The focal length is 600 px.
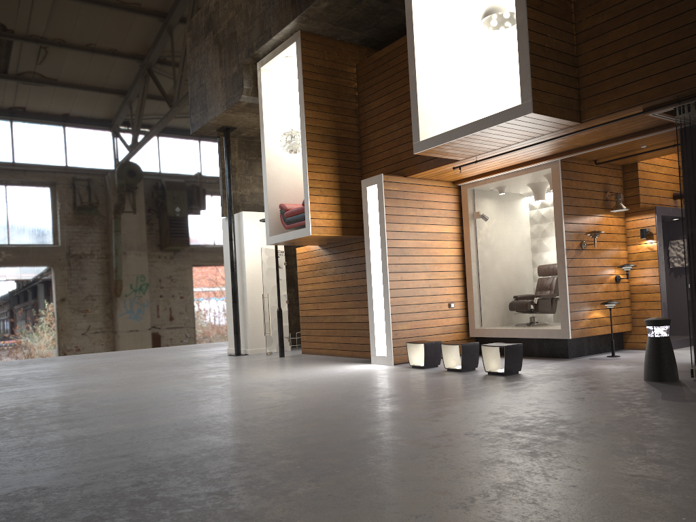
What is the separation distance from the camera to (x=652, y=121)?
738 centimetres

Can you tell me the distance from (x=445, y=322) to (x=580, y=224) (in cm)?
268

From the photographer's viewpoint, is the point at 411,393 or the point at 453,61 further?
the point at 453,61

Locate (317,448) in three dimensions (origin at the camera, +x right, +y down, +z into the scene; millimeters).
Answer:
(-225, 1148, 4377)

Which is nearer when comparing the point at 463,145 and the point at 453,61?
the point at 463,145

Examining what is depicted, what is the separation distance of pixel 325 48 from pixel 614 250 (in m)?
6.00

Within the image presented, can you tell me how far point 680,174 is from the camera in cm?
661

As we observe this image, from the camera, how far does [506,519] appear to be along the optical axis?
2.81 m

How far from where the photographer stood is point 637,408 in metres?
5.18

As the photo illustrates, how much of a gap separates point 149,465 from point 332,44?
8659 mm

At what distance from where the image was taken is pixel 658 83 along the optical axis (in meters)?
6.53

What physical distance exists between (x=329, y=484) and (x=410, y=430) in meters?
1.45

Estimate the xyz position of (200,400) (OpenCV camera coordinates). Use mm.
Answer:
(-1716, 1278, 7021)

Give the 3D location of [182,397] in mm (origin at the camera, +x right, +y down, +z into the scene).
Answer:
(-2013, 1299, 7321)

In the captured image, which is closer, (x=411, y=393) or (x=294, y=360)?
(x=411, y=393)

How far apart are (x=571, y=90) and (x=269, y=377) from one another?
221 inches

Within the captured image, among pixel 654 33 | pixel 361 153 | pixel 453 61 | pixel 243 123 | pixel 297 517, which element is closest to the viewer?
pixel 297 517

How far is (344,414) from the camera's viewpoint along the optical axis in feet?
18.5

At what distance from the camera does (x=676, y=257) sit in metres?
10.6

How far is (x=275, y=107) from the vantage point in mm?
11626

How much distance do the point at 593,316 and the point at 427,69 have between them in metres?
4.52

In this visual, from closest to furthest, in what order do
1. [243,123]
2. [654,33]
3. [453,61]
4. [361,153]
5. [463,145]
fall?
[654,33] → [463,145] → [453,61] → [361,153] → [243,123]

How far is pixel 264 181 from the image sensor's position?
11501 millimetres
